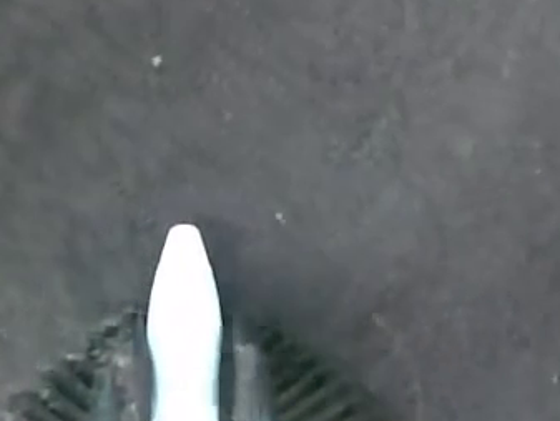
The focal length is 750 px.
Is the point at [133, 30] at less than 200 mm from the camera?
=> Yes.
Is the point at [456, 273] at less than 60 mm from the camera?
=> No.
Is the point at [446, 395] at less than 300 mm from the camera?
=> Yes.
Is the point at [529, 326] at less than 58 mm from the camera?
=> No.
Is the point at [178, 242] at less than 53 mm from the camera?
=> No.
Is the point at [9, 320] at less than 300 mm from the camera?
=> Yes.
